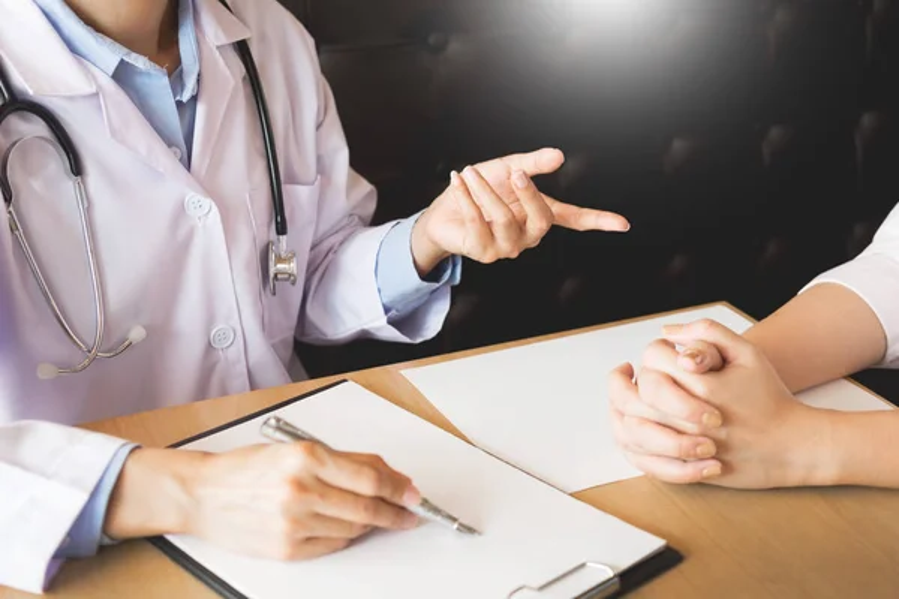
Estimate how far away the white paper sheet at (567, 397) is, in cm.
81.2
